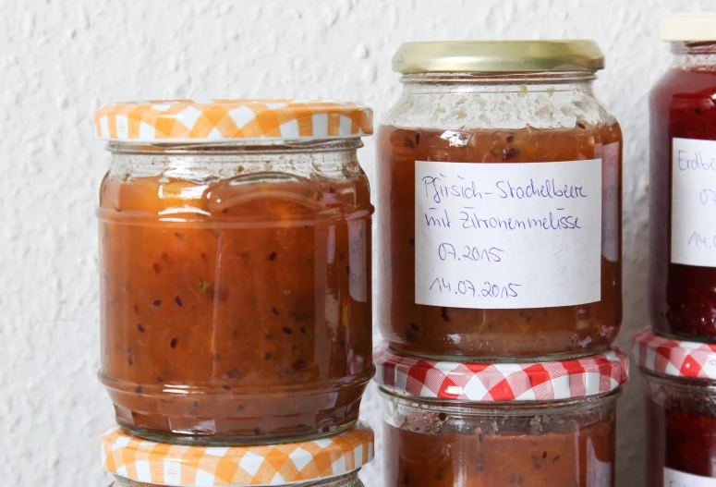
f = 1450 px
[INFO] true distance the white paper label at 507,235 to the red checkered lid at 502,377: 47 millimetres
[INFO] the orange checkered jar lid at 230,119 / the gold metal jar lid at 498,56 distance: 95 millimetres
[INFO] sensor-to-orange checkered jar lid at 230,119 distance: 424 millimetres
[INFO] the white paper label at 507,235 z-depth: 470 millimetres
